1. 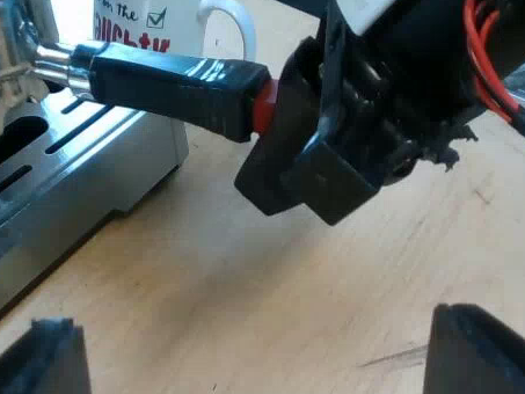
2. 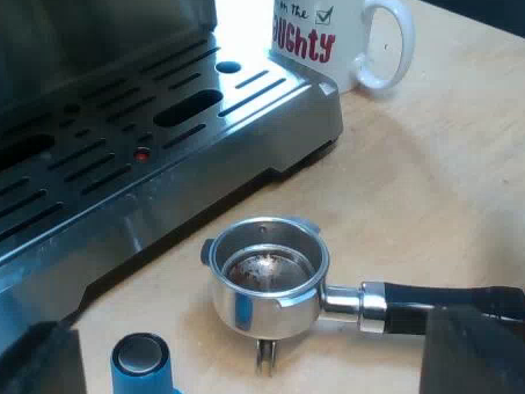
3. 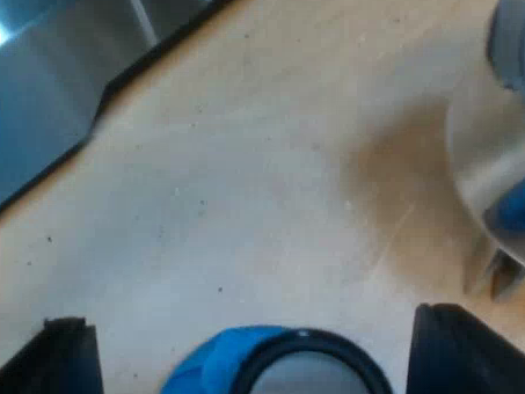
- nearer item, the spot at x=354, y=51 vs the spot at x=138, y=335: The spot at x=138, y=335
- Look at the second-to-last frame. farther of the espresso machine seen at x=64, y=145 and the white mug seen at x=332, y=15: The white mug
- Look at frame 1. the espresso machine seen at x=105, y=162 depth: 0.382 metres
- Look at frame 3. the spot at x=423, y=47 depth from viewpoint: 0.208 metres
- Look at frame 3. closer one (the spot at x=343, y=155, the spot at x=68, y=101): The spot at x=68, y=101
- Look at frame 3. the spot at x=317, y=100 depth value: 0.197 metres
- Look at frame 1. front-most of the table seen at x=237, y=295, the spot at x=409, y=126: The spot at x=409, y=126
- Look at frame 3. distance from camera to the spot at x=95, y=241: 0.174 metres
